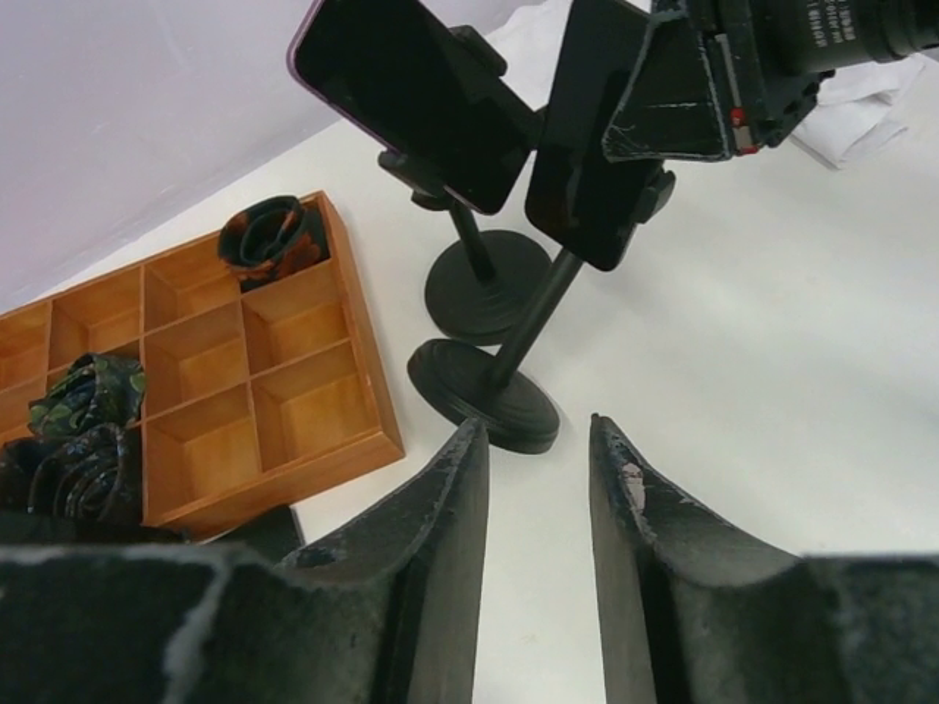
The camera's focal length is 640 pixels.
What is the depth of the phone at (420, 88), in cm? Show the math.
Actual size ~ 7.2 cm
Endpoints: (377, 140), (461, 40)
Size in pixels = sqrt((461 - 377)**2 + (140 - 40)**2) = 131 px
Distance from the camera = focal length * actual size / size in pixels = 640 * 7.2 / 131 = 35.2 cm
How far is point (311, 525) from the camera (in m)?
0.463
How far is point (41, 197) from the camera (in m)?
0.583
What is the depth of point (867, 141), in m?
0.558
